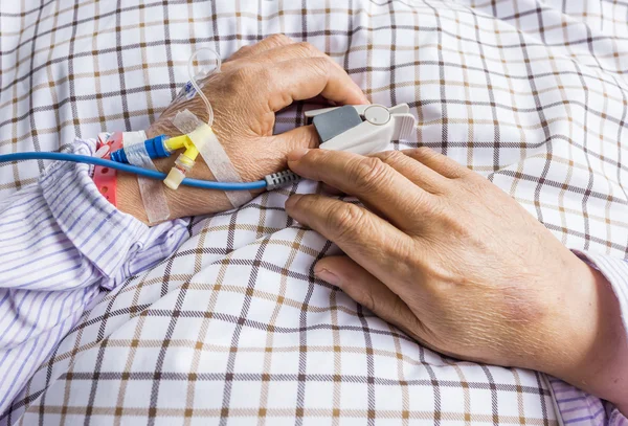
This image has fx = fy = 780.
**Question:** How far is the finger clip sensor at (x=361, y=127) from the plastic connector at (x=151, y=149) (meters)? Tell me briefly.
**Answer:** ~0.12 m

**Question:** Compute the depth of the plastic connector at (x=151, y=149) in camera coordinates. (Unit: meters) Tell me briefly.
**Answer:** The depth is 0.43 m.

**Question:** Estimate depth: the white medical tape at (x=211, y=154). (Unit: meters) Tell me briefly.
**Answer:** 0.43 m or so.

